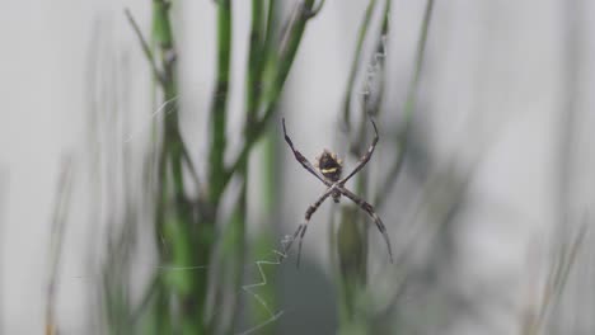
How much does the silver argiope spider at pixel (x=335, y=187) measure along its longest side?
=> It comes to about 4.4 cm.
